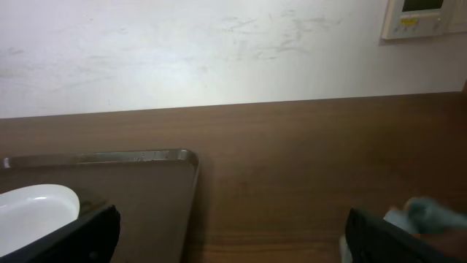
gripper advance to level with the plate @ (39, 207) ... 189 millimeters.
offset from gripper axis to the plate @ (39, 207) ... Left: 279 millimeters / down: 172 millimeters.
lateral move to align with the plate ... Left: 279 millimeters.
